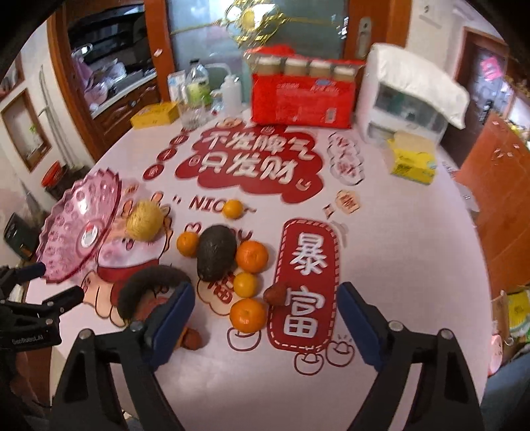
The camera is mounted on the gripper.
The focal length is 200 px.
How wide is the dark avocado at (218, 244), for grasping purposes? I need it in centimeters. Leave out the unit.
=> 5.1
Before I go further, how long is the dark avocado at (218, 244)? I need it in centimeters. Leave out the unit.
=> 7.7
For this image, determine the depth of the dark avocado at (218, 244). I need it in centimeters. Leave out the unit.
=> 25.6
